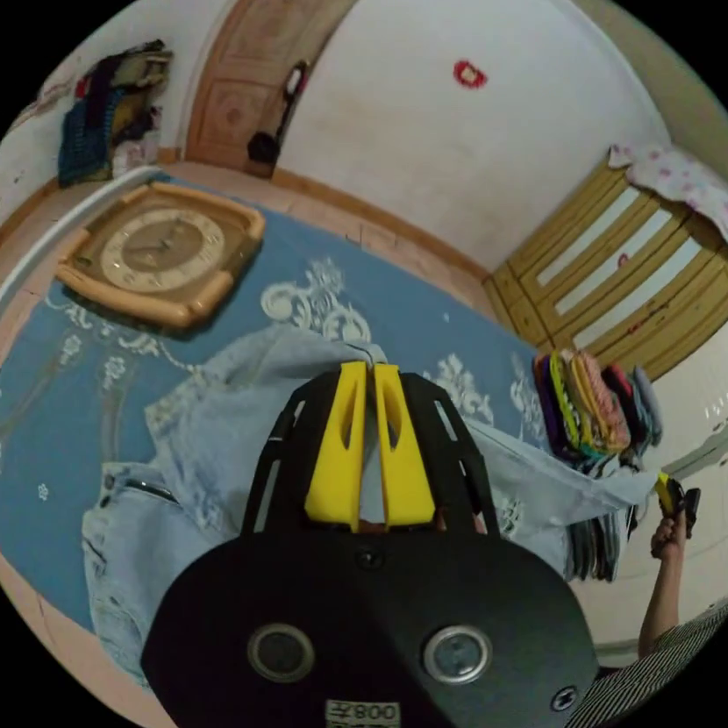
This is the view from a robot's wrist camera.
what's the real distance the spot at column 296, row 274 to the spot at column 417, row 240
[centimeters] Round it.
about 247cm
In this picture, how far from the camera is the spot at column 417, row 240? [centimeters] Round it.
about 263cm
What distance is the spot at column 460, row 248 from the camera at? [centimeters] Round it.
about 270cm
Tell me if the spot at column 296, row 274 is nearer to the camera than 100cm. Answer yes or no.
yes
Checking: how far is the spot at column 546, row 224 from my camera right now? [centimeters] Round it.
about 215cm
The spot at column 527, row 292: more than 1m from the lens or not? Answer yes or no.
yes
